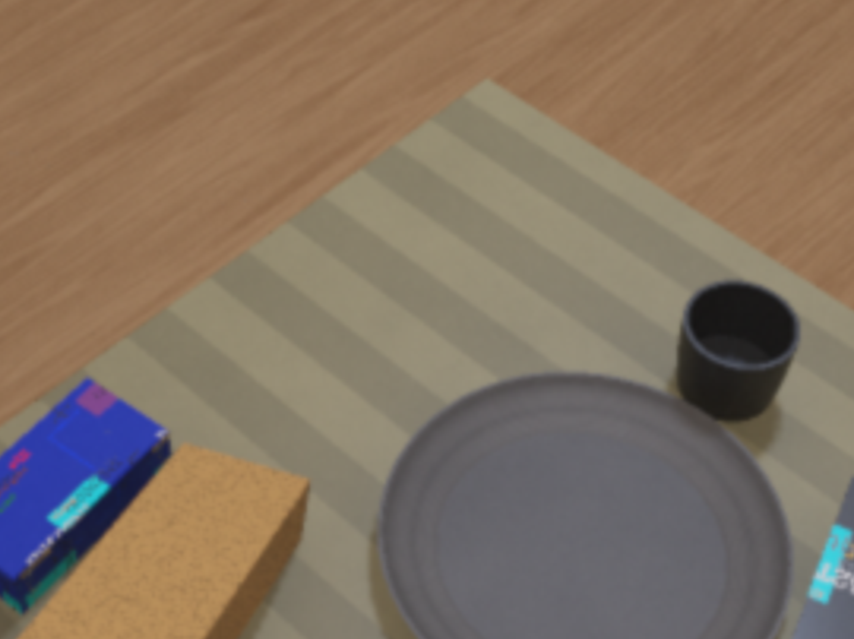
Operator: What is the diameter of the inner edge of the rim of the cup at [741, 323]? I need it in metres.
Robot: 0.042 meters
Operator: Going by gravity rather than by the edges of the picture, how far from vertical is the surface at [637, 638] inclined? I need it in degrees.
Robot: 90°
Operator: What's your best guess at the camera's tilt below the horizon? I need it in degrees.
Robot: 50°
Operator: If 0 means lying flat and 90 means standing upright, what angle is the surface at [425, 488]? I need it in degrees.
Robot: 23°
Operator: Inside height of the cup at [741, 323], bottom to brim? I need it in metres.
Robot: 0.031 meters
